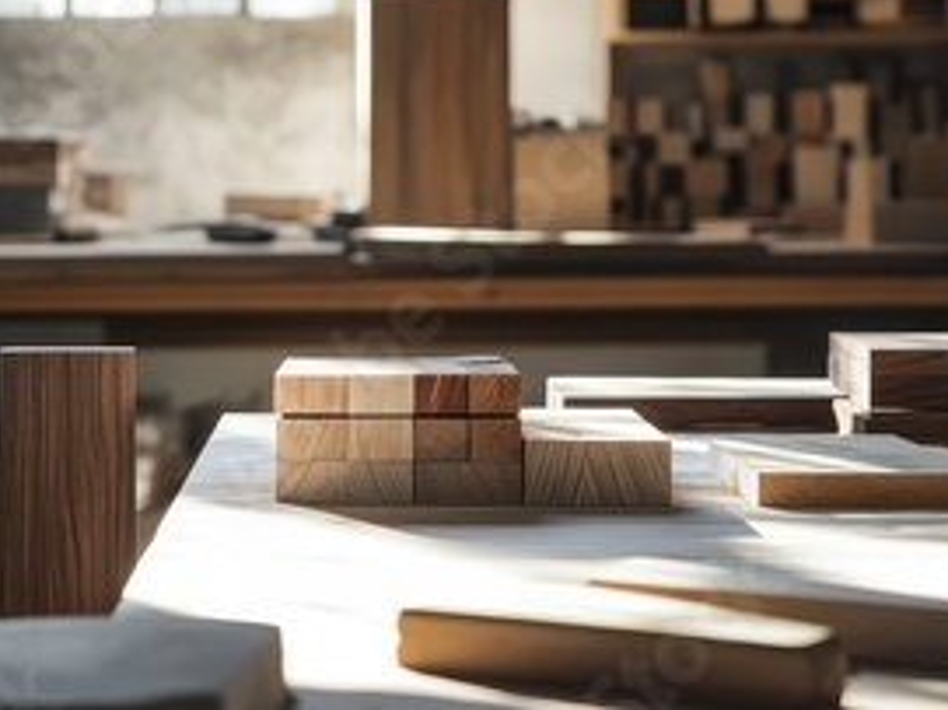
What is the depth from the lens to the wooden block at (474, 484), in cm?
206.4
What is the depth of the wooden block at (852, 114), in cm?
719.5
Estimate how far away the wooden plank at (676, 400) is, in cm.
262.3
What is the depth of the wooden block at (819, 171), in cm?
713.7
